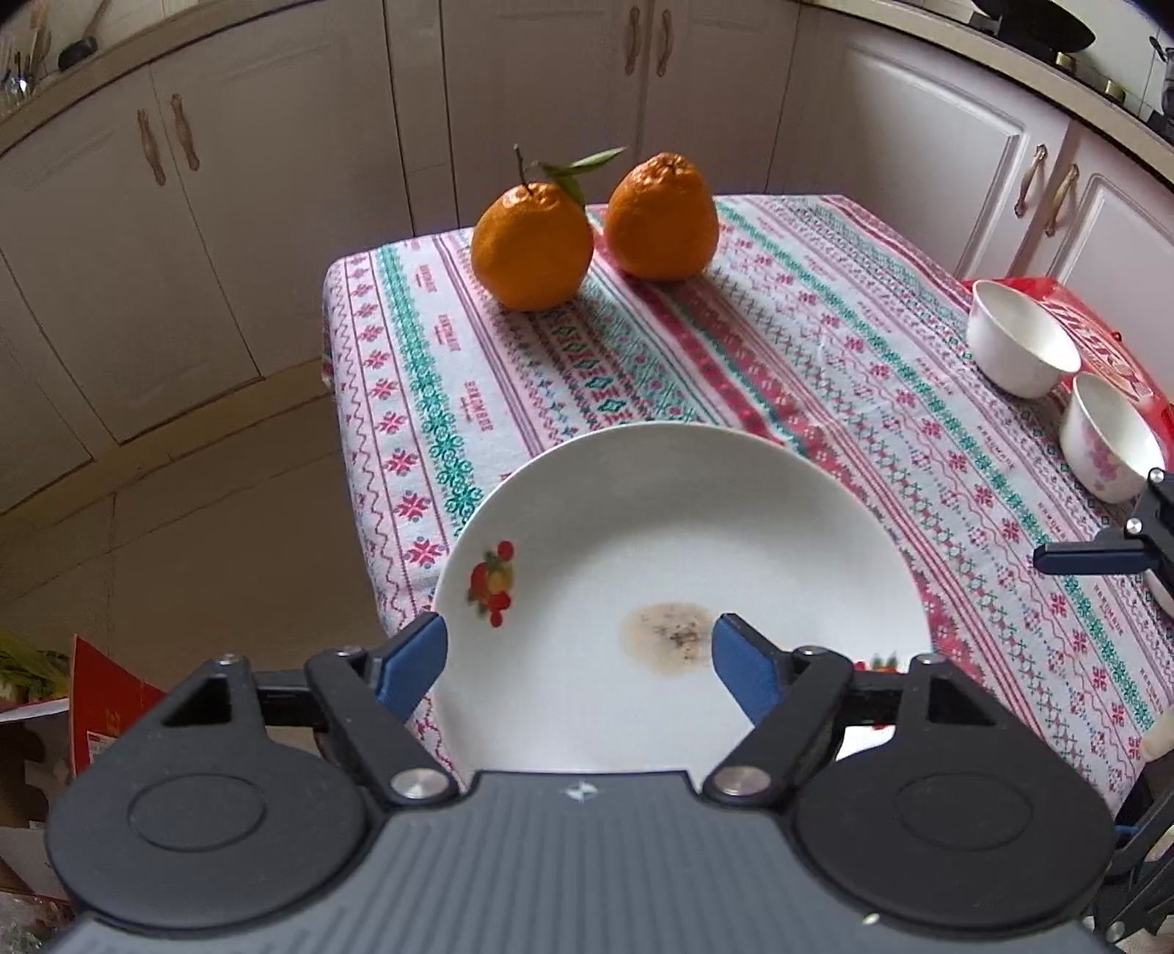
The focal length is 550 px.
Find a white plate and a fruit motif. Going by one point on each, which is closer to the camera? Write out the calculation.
White plate: pixel (698, 521), depth ~ 21.6 cm
Fruit motif: pixel (491, 581), depth ~ 18.6 cm
Depths: 18.6 < 21.6
Closer to the camera: fruit motif
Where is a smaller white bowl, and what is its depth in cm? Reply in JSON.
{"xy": [1017, 343], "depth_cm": 28.5}
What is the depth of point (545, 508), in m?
0.203
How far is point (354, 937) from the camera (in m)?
0.034
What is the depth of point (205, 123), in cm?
53.0
